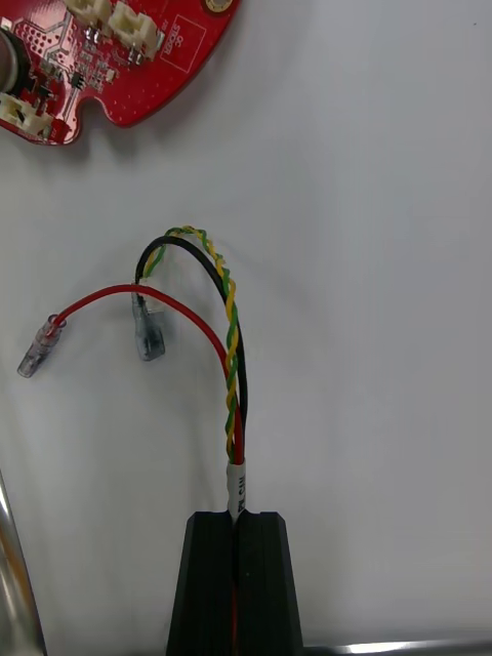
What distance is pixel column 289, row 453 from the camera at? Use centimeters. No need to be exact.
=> That's 13 centimeters.
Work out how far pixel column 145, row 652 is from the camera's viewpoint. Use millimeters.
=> The camera is 159 millimeters from pixel column 145, row 652.
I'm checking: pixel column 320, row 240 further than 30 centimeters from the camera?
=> no
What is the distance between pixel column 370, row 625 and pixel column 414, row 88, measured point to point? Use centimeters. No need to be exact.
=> I'd say 19 centimeters.
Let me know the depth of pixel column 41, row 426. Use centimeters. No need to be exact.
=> Around 13 centimeters.
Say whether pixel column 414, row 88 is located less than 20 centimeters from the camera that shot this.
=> yes
